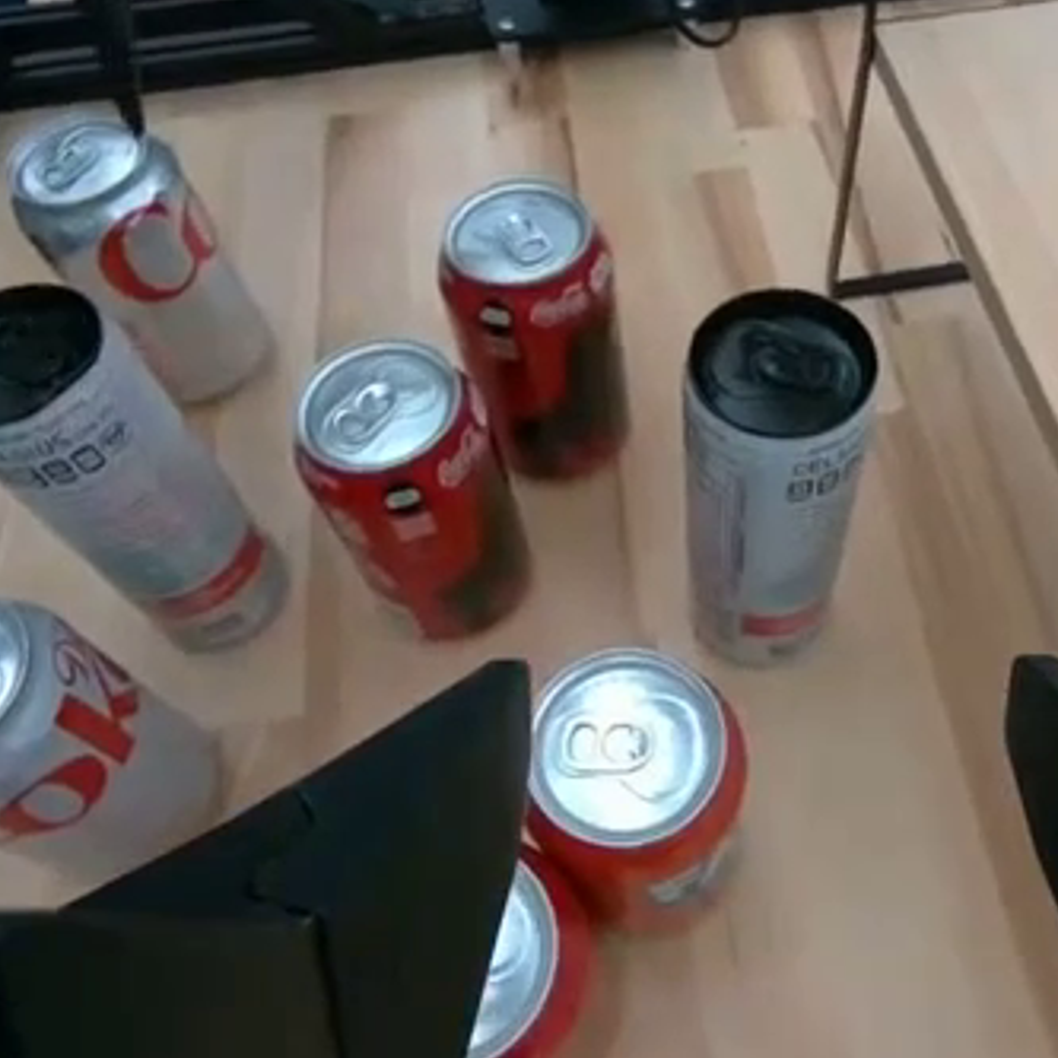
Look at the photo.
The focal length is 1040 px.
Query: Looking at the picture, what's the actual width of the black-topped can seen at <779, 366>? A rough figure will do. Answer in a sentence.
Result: For the black-topped can seen at <779, 366>, the width is 5 centimetres.
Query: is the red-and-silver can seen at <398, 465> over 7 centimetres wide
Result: Nope
